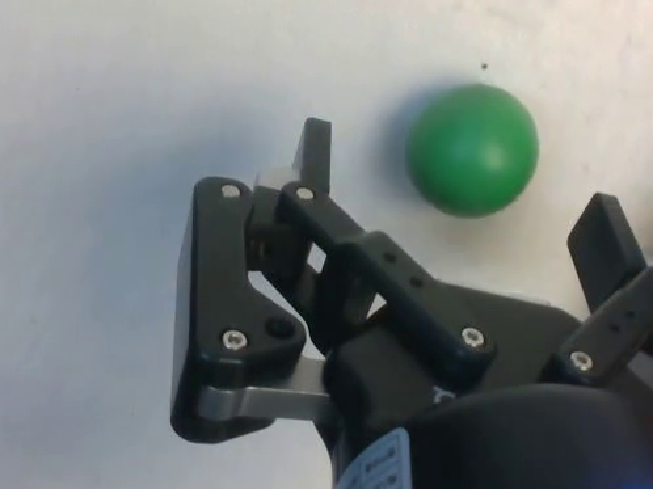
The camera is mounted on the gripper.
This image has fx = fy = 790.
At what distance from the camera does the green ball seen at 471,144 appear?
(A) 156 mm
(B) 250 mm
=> B
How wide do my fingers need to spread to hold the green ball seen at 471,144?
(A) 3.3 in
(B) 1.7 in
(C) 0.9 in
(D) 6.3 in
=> B
